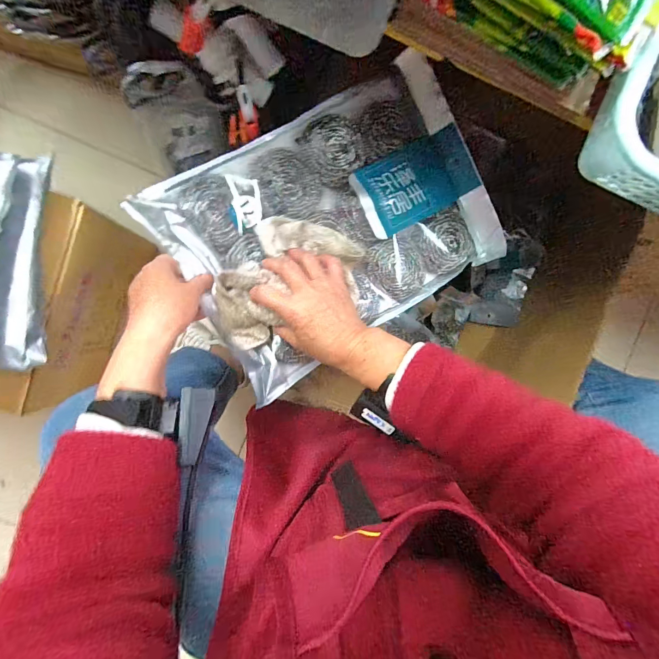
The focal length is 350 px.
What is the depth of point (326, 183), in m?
0.41
